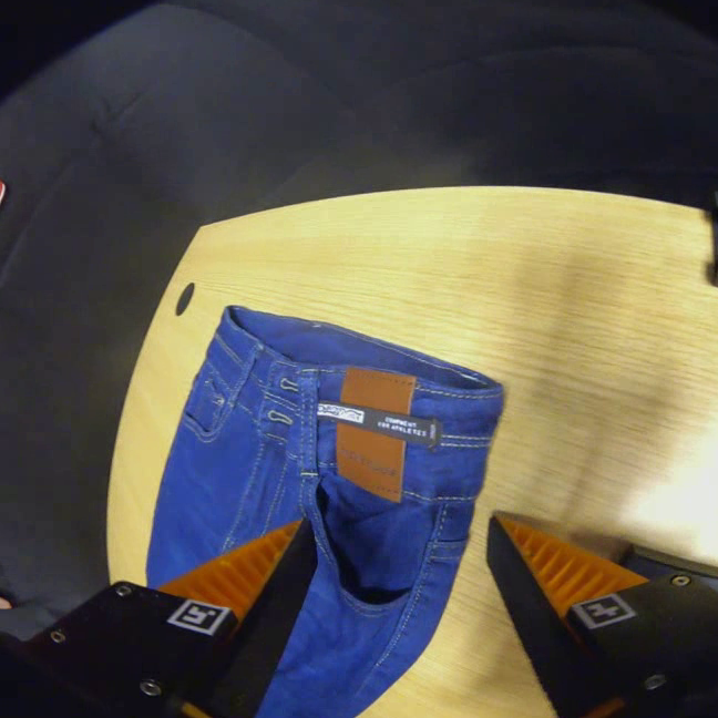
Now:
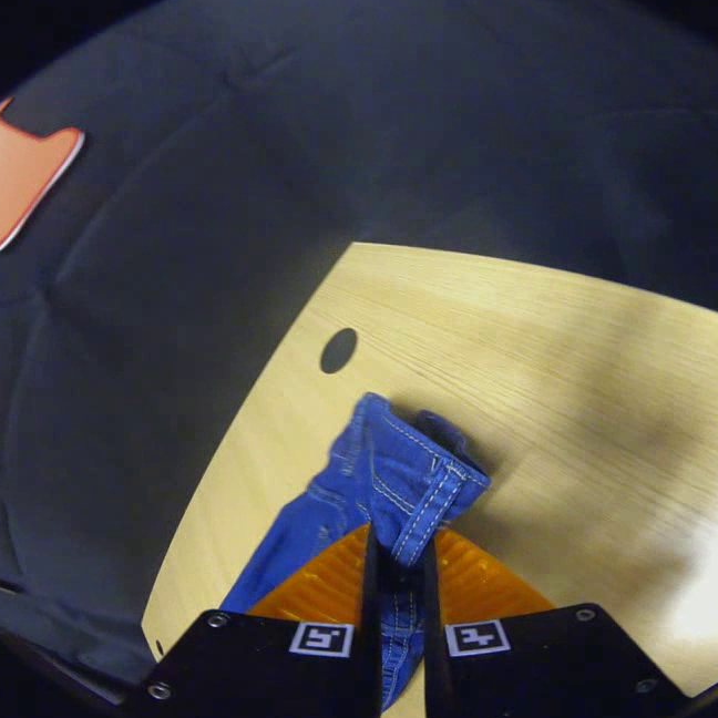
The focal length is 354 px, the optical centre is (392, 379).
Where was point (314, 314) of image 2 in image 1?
[178, 282]
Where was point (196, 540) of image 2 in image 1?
[123, 485]
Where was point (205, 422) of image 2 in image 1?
[114, 383]
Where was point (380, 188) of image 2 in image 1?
[214, 185]
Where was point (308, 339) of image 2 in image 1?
[174, 302]
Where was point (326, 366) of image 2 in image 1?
[182, 314]
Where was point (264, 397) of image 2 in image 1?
[150, 352]
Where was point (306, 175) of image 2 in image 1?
[158, 187]
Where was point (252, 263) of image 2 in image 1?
[128, 255]
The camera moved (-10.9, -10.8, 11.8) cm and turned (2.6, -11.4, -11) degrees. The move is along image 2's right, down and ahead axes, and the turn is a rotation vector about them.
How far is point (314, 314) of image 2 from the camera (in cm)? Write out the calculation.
Same point in image 1: (178, 282)
Lens distortion: too large to triangulate
Estimated depth ≈ 40.6 cm
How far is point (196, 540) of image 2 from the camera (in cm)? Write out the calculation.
Same point in image 1: (123, 485)
Lens distortion: too large to triangulate
Estimated depth ≈ 37.8 cm
